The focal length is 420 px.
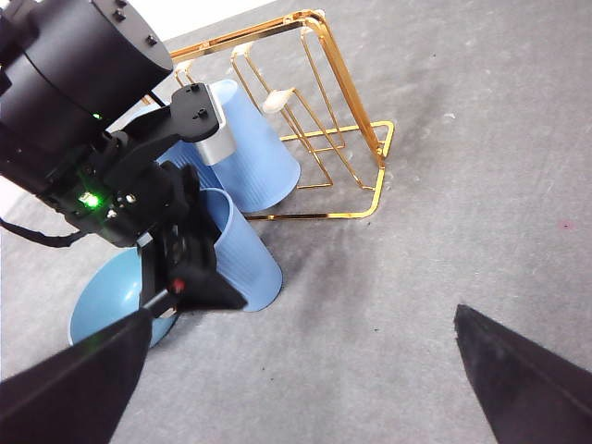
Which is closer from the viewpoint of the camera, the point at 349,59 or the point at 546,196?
the point at 546,196

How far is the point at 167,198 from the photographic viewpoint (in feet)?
0.915

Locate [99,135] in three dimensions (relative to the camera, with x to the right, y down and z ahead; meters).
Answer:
(-0.115, -0.048, 0.236)

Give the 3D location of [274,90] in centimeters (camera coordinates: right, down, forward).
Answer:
(-4.3, -19.5, 62.1)

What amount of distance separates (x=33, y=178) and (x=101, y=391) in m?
0.171

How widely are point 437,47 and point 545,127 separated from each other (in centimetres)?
18.9

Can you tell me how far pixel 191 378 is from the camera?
1.280 feet

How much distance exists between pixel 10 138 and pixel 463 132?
1.193ft

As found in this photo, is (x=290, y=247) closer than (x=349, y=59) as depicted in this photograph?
Yes

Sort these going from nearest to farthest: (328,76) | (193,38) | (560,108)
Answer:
1. (560,108)
2. (328,76)
3. (193,38)

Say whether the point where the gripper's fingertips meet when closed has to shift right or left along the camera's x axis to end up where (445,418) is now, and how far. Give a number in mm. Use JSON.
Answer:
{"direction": "right", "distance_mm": 92}

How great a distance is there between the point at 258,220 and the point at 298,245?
2.85 inches

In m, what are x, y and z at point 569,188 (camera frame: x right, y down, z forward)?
(0.207, -0.025, 0.326)

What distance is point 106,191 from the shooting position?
24.8 centimetres

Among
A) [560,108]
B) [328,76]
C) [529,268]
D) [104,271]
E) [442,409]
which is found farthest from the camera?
[328,76]

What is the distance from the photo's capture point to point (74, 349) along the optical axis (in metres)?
0.095

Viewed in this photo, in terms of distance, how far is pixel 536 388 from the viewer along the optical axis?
85 millimetres

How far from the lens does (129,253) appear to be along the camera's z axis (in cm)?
45.8

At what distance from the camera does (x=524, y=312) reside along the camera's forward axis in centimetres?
29.0

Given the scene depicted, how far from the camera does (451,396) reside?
11.09 inches

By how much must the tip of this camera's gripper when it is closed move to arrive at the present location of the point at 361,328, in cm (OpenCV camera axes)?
(4.6, 5.8, 21.6)

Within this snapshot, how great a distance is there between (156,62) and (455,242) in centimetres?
25.9

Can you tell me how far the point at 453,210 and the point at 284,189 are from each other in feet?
0.521

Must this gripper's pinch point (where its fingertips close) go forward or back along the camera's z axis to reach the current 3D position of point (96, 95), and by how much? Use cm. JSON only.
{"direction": "forward", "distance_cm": 8.5}

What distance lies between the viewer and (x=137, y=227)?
10.58 inches

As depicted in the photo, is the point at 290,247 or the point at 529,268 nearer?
the point at 529,268

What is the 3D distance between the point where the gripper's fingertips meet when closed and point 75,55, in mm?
167
